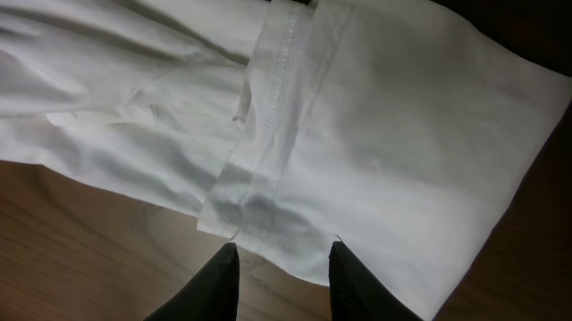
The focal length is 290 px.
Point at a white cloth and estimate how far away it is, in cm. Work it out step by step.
Location: (404, 116)
Edge pixels: (247, 81), (506, 208)
Apparent size = √((506 − 247)² + (208 − 81)²) = 288 px
Physical size ≈ 20.7 cm
Depth = focal length × physical size / apparent size = 290 × 20.7 / 288 = 20.8 cm
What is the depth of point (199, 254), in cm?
23.6
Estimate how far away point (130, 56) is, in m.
0.185
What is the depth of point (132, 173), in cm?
22.0
